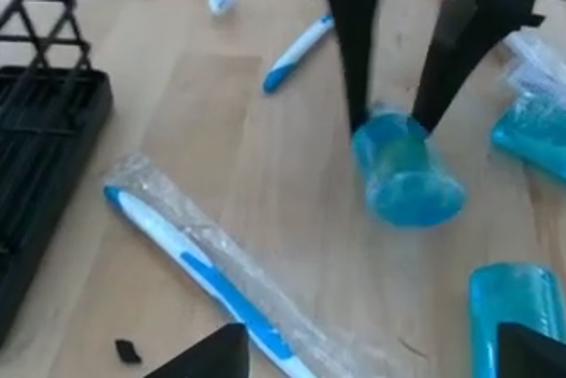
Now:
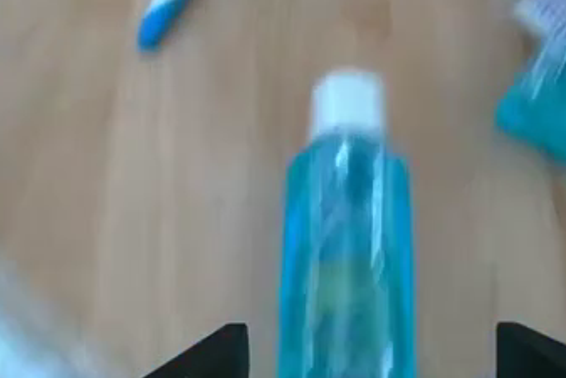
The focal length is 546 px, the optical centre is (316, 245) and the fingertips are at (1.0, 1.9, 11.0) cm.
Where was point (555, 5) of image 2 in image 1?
[531, 79]
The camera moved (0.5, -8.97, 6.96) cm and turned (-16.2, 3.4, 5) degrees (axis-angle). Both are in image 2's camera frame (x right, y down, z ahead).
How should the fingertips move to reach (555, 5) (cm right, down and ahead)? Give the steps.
Match in image 1: (531, 79)
Lens distortion: small
Without the rotation = (531, 79) rotated by (16.2, -3.4, -5) degrees = (498, -125)
Disparity in y = -125 - 5 = -130 px
Pixels from centre = -125 - 245 = -370 px
Depth = (focal length · move down - pixels from centre · move ahead) / disparity = (546 · (-8.97) - (-370) · 6.96) / (-130) = (-4897.62 - (-2575.2)) / (-130) = -2322.42 / (-130) = 17.9 cm
Right of the camera = (x - centre x) · depth / focal length = (555 - 316) · 17.9 / 546 = 7.8 cm
Down from the camera = (y - centre y) · depth / focal length = (5 - 245) · 17.9 / 546 = -7.9 cm
Offset = (right, down, depth) - fingertips = (7.8, -7.9, 17.9) - (1.0, 1.9, 11.0) = (6.8, -9.8, 6.9) cm
Would the fingertips close on that exact spot? no
